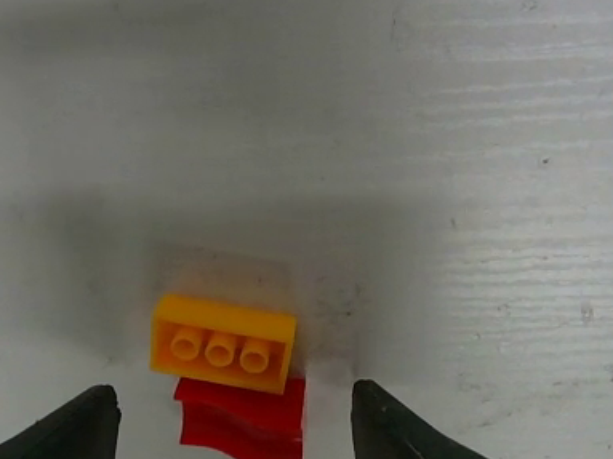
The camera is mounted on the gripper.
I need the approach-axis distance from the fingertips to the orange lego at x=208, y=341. 0.8 centimetres.
